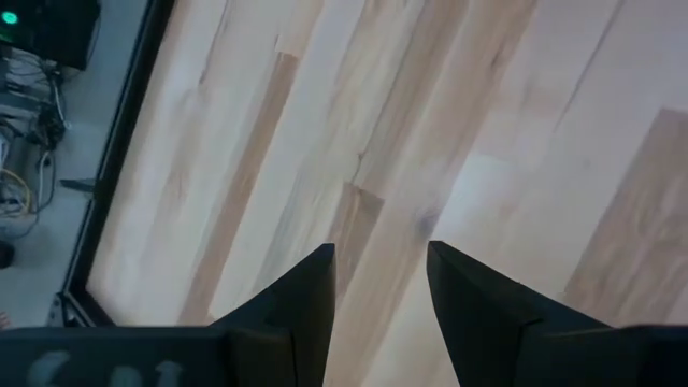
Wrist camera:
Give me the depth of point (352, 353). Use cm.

That's 27.5 cm.

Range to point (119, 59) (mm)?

Approximately 2041 mm.

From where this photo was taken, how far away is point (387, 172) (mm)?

Somewhere near 270 mm.

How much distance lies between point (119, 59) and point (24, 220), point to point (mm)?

Somewhere around 1522 mm.

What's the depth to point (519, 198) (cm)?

It's roughly 22.4 cm from the lens.

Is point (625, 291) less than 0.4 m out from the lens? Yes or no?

Yes.

